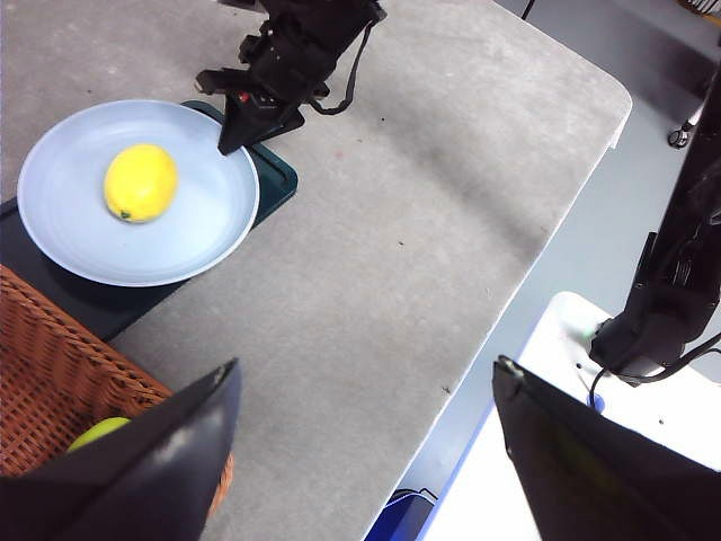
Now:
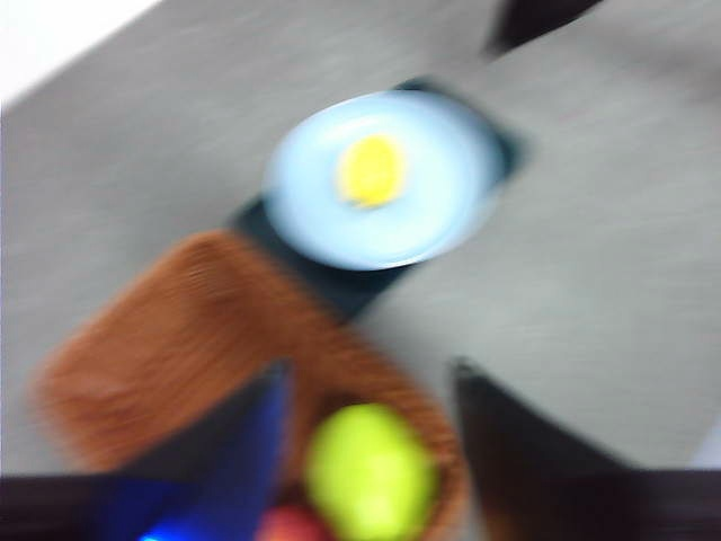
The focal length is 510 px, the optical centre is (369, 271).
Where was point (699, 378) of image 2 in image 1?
[419, 370]
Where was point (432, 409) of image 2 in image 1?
hidden
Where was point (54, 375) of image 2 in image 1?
out of view
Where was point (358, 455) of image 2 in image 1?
hidden
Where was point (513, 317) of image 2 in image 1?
[272, 328]
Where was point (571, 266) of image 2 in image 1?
[324, 282]
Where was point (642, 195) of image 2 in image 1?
[380, 224]
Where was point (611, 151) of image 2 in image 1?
[356, 186]
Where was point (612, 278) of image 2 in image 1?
[356, 292]
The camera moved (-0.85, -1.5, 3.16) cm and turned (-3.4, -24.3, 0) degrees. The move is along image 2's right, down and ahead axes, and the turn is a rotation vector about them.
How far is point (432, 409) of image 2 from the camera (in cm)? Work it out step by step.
Same point in image 1: hidden, so can't triangulate
Depth by eye ≈ 34.1 cm
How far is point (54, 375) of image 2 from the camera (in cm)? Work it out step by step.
Same point in image 1: out of view, so can't triangulate
Depth by eye ≈ 39.1 cm
